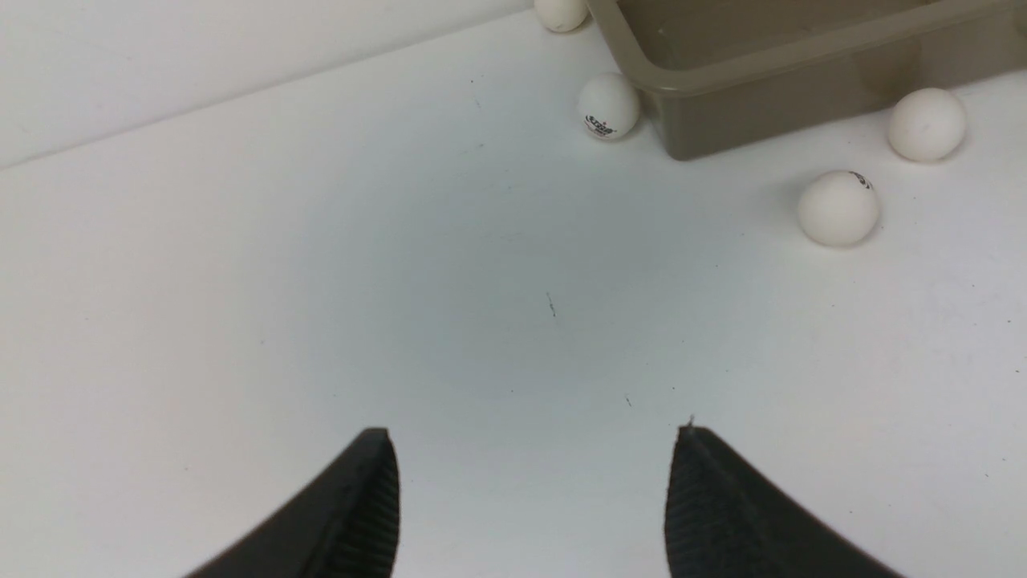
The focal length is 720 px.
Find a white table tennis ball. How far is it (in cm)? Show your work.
Location: (928, 117)
Endpoints: (928, 88), (928, 161)
Size in pixels = 161 - 88 = 73 px
Real size ≈ 4.1 cm
Depth = focal length * real size / size in pixels = 720 * 4.1 / 73 = 40.4 cm
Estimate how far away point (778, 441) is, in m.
0.347
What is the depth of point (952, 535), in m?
0.314
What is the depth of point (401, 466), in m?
0.365
